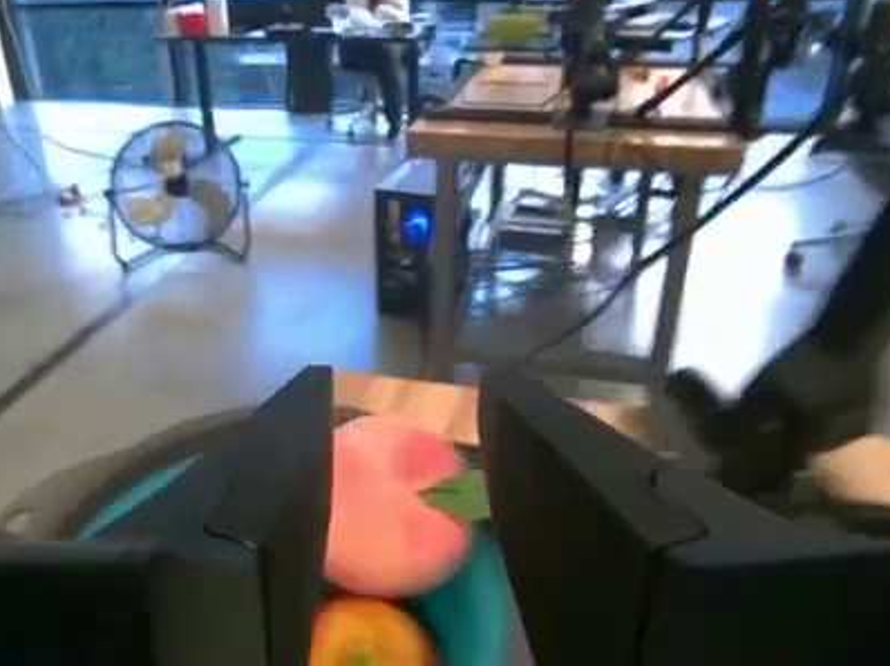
How far should the end effector advance along its axis to be level with the pink fruit at column 392, row 499?
[A] 195mm [B] 90mm [C] 132mm
[C] 132mm

